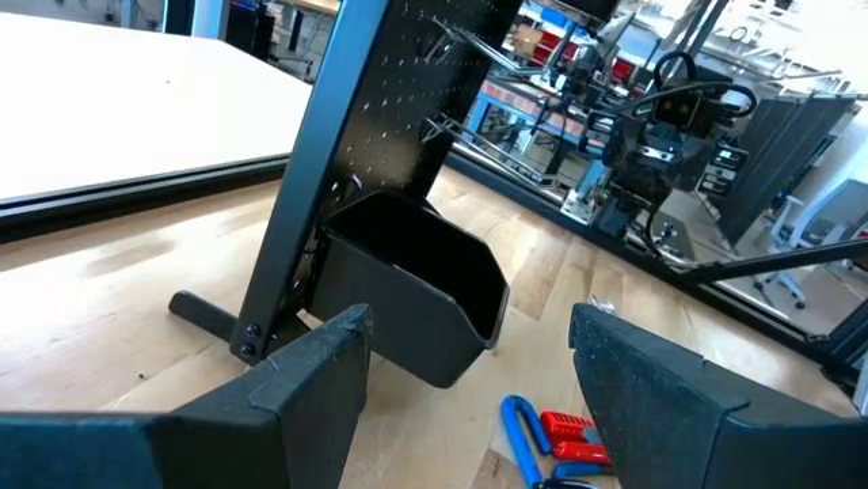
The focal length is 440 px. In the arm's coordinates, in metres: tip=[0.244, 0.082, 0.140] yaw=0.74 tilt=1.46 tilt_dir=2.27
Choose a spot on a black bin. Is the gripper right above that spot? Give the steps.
Black bin: pixel (414, 291)
Spot straight below the gripper: below the picture
Error right in the picture ≈ -0.002 m
Error up in the picture ≈ 0.100 m
Picture right, in the arm's axes = (cos(yaw), sin(yaw)) = (cos(0.74), sin(0.74)) = (0.738, 0.674)
Picture up, in the arm's axes = (-sin(yaw), cos(yaw)) = (-0.674, 0.738)
Move = error right · picture right + error up · picture up = -0.002 · (0.738, 0.674) + 0.100 · (-0.674, 0.738) = (-0.069, 0.072) m
Target = tip + move = (0.244, 0.082) + (-0.069, 0.072) = (0.175, 0.154) m
Distance to move = √((-0.069)² + 0.072²) = 0.100 m
Lined up (within 0.02 m)? 0.100 ≥ 0.02, so no
